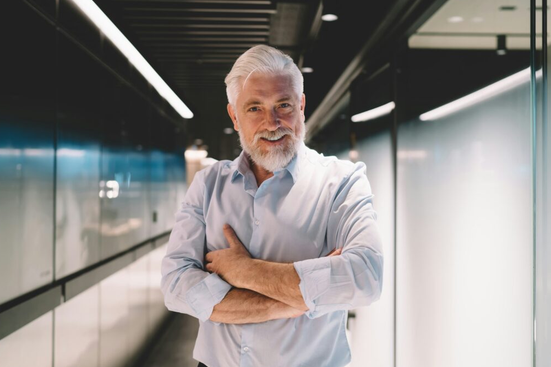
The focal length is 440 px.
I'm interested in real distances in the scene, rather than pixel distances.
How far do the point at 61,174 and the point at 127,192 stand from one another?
1.87m

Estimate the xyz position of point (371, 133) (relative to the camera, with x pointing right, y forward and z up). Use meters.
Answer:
(0.85, 3.93, 0.44)

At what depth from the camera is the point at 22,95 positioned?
2.51 m

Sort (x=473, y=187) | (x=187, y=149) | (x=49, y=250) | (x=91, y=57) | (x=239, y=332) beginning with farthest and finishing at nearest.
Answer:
(x=187, y=149), (x=91, y=57), (x=49, y=250), (x=473, y=187), (x=239, y=332)

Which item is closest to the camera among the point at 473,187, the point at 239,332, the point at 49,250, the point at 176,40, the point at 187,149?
the point at 239,332

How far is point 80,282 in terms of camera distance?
3.34 meters

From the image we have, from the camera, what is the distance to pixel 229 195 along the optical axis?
1.62 m

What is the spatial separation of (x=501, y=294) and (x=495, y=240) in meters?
0.22

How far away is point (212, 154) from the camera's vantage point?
1299 cm

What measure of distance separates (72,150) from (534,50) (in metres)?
3.03

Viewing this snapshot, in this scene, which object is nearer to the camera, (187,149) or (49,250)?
(49,250)

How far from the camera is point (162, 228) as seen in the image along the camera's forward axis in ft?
23.4

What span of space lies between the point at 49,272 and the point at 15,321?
601 millimetres

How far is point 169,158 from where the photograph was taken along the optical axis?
25.8 feet

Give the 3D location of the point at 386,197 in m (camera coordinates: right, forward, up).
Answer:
(0.88, 3.52, -0.11)

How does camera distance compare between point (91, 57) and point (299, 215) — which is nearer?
point (299, 215)

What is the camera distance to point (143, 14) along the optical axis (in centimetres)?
405

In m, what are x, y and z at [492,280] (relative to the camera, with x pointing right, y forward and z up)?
(0.89, 1.83, -0.40)

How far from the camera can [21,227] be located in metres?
2.50

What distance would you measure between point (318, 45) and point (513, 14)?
120 inches

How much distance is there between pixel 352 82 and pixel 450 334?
3.01 m

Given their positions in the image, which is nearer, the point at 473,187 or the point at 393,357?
the point at 473,187

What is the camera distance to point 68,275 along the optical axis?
3.26m
